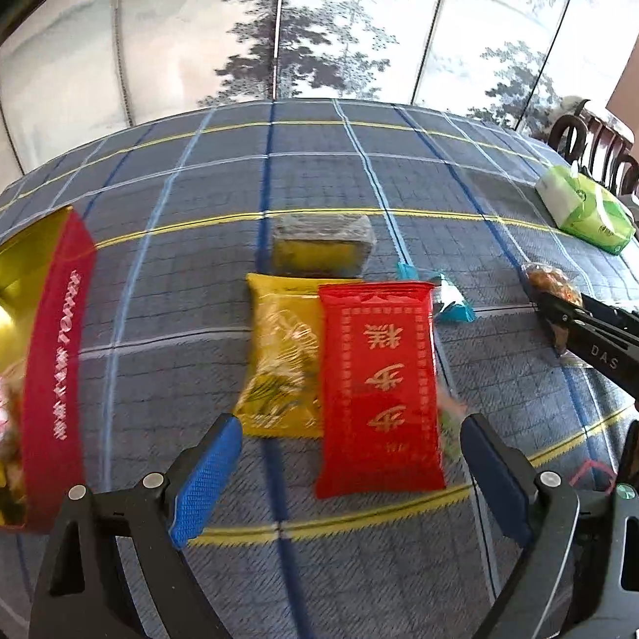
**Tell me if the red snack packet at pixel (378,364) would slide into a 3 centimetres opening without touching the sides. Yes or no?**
No

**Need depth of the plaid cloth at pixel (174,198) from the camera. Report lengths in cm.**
Its depth is about 22.6 centimetres.

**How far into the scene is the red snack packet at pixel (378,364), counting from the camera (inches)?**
It's 5.4 inches away.

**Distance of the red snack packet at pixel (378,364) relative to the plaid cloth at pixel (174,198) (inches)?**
That's roughly 9.6 inches.

